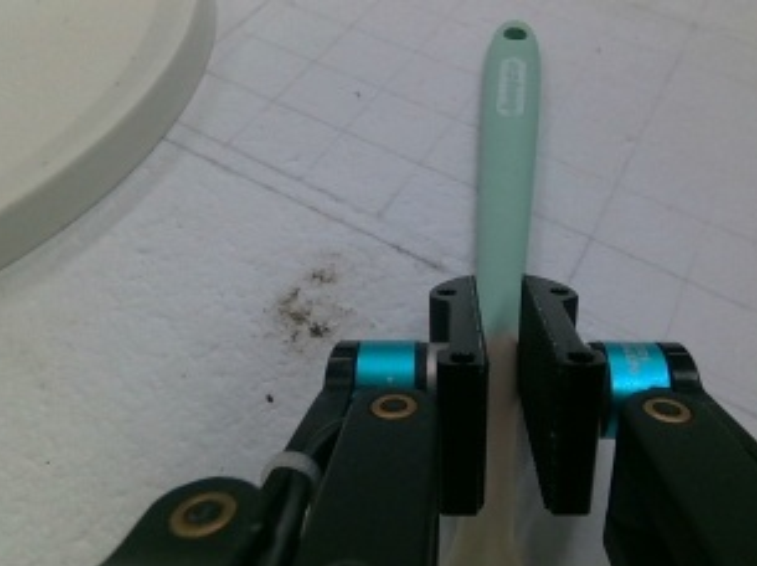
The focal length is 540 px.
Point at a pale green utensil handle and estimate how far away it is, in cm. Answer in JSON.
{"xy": [510, 68], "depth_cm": 15.9}
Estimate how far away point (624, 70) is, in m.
0.163
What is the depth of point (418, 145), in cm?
14.4
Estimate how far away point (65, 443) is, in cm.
10.1
